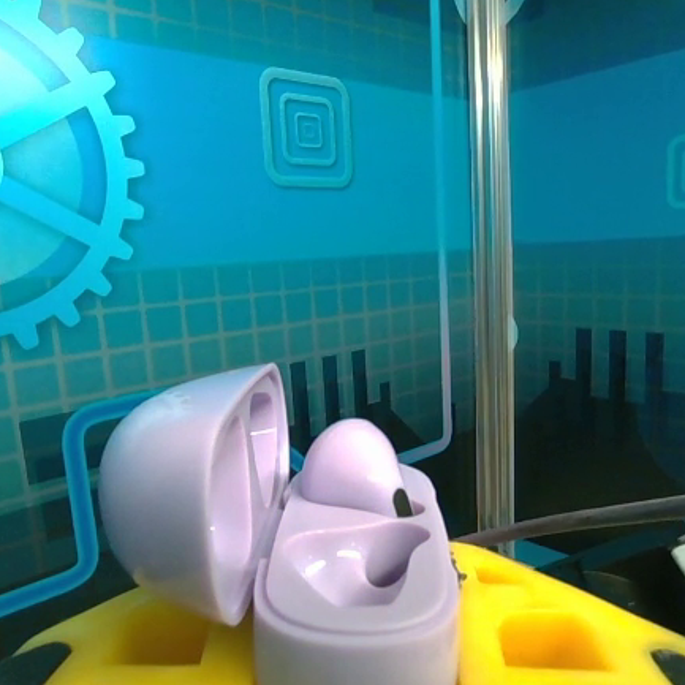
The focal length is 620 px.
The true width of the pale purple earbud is twelve millimetres.
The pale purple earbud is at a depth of seventy-six millimetres.
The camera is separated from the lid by fifty-six millimetres.
